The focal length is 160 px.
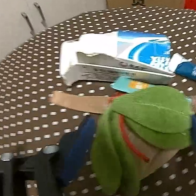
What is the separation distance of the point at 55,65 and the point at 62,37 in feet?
0.184

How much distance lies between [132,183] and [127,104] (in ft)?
0.192

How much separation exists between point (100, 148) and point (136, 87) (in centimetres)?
6.9

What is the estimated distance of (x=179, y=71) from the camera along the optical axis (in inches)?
6.12

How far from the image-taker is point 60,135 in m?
0.156

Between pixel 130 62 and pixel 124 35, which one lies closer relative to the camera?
pixel 130 62

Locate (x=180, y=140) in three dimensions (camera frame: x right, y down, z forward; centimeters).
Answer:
(5.1, 2.9, 9.5)

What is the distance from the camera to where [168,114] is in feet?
0.320

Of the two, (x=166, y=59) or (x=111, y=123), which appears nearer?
(x=111, y=123)

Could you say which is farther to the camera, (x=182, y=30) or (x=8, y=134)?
(x=182, y=30)

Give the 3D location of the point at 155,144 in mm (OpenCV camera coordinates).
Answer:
(34, 30, 96)

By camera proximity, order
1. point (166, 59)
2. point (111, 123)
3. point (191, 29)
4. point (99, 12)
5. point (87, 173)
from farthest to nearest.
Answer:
point (99, 12), point (191, 29), point (166, 59), point (87, 173), point (111, 123)

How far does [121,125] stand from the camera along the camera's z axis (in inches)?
4.22

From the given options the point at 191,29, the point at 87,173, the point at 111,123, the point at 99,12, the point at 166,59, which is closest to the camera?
the point at 111,123

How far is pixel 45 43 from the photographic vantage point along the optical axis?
242 mm

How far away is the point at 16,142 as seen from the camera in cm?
16.4

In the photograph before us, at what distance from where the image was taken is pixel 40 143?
6.17 inches

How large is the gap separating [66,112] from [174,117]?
109 mm

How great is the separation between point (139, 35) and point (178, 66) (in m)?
0.054

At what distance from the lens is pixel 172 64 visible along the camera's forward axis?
158 mm

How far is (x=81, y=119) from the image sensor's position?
160 mm

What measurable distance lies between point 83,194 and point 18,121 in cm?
10.8

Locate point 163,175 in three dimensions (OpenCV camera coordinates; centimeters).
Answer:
(4.8, 6.5, 11.6)
